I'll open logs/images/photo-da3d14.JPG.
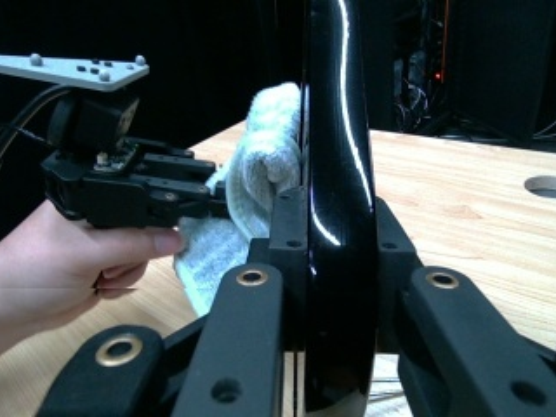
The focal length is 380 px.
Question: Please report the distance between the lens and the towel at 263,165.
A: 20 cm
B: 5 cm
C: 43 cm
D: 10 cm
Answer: A

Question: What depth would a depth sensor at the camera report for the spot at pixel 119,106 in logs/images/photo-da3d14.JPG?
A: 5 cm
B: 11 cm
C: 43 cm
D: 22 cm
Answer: D

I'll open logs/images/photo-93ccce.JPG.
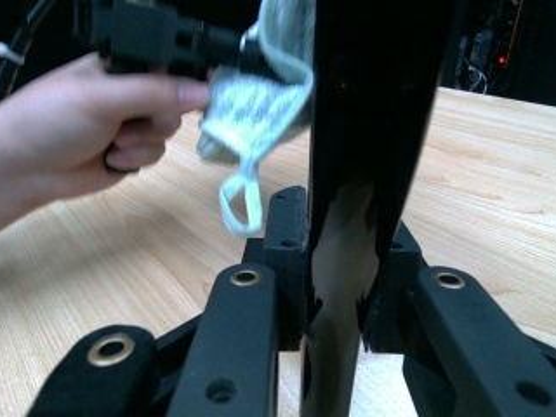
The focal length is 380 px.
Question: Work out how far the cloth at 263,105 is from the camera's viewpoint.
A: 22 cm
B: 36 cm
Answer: A

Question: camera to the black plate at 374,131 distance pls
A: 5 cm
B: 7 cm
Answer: A

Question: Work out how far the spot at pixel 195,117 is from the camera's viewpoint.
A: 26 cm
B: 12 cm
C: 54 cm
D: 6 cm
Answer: C

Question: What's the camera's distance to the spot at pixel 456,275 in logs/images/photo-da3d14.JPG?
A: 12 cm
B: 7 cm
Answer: B

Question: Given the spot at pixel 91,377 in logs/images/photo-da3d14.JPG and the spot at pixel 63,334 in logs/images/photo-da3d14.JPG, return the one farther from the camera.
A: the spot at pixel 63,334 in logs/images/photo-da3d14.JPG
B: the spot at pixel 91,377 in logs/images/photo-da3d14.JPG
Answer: A

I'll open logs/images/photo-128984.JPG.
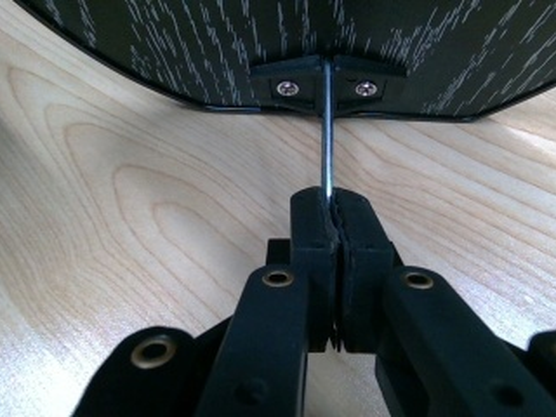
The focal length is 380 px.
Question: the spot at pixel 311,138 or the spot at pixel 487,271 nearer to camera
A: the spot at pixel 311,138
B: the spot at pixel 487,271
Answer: B

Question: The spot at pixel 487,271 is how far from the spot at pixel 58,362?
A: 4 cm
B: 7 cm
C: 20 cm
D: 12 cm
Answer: D

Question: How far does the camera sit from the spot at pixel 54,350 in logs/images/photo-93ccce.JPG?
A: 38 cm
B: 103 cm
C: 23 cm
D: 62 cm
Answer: C

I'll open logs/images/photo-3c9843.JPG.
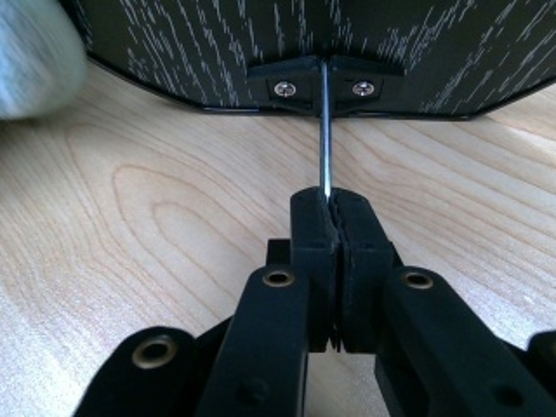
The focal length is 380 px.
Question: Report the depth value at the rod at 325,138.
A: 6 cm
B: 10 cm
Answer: B

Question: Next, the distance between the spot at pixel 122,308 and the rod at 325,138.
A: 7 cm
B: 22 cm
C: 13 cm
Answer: A

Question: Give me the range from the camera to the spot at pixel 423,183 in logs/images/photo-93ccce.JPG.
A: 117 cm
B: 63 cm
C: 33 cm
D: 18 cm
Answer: C

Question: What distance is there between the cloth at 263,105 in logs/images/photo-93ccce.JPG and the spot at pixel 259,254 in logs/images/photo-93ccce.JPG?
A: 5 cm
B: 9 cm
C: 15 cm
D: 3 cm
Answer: C

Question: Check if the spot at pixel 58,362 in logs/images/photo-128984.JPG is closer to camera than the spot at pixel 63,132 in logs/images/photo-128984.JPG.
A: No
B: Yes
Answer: B

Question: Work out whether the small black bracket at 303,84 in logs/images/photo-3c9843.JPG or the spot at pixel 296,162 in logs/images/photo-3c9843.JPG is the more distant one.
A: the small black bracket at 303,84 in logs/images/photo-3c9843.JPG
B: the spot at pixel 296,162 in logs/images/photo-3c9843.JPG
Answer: B

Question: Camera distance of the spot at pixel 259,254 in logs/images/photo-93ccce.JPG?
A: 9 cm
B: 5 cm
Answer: A

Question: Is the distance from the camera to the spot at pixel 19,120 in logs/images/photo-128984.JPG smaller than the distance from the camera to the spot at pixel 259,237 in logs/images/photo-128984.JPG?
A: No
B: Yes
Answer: A

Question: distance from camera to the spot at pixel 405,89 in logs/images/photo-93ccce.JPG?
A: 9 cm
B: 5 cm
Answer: B

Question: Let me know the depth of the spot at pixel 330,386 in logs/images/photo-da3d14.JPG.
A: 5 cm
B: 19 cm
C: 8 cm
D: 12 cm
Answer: C

